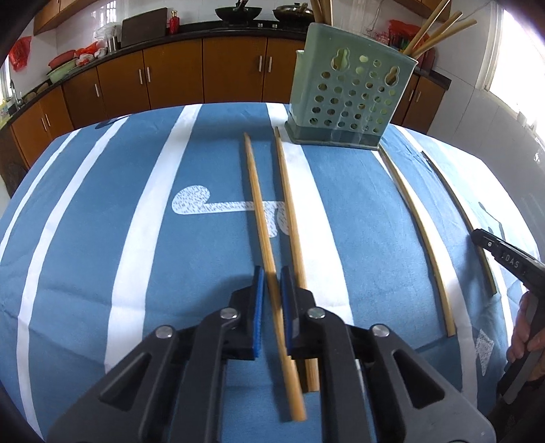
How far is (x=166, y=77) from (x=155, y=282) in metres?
1.356

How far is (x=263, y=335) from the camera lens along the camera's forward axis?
0.107 meters

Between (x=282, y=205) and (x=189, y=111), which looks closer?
(x=282, y=205)

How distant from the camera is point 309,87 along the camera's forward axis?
176mm

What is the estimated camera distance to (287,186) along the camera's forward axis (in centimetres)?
17.5

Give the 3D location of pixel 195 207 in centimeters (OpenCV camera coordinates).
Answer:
(-6.1, -1.2, 15.8)

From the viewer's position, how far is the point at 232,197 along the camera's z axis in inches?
6.63

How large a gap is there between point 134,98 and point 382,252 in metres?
1.537

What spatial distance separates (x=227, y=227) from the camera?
149 millimetres

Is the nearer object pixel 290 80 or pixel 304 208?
pixel 304 208

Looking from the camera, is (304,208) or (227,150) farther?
(227,150)

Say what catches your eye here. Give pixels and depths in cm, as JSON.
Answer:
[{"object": "counter", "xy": [102, 222], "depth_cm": 13.8}]

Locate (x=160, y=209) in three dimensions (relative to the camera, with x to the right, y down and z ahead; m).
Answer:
(-0.090, -0.010, 0.153)

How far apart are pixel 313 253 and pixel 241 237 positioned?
0.051 m

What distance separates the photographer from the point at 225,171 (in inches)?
7.39

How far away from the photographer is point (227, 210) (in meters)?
0.159

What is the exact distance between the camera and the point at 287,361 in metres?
0.096

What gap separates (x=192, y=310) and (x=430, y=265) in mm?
192
